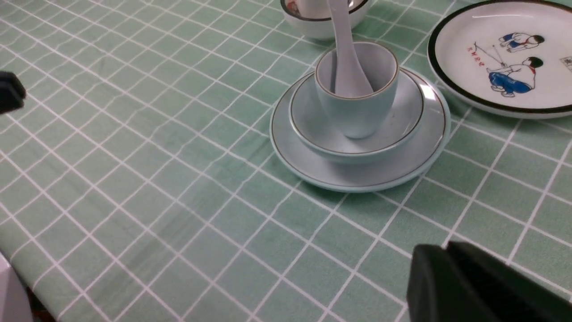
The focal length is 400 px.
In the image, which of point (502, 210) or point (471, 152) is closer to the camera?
point (502, 210)

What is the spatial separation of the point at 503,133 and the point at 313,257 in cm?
22.8

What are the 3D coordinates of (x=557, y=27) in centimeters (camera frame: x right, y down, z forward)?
(30.3, -16.3, 46.7)

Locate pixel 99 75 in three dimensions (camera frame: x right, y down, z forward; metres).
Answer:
(-0.271, -0.130, 0.567)

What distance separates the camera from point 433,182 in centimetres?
38.6

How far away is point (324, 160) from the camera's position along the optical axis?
40.9cm

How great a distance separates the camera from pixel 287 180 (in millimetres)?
413

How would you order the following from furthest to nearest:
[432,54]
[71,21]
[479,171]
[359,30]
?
[71,21] > [359,30] > [432,54] > [479,171]

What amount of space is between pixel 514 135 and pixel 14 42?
0.740 metres

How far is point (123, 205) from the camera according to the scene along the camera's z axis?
42.6cm

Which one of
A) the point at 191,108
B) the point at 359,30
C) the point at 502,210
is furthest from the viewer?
the point at 359,30

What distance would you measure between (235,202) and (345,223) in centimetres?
11.2

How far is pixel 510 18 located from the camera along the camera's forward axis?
48.7 centimetres

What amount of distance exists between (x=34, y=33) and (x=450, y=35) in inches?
25.11

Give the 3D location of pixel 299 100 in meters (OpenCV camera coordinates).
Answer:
(0.005, -0.070, 0.415)

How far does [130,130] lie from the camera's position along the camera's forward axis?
49.2 cm

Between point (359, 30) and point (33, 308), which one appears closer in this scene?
point (33, 308)

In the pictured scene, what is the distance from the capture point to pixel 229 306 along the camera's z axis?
34.5 cm

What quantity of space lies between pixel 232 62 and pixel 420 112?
0.896ft

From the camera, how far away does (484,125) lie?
0.415 metres

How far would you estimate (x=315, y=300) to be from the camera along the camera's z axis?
0.336 meters

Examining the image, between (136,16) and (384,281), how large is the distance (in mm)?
555

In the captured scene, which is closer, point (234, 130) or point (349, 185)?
point (349, 185)
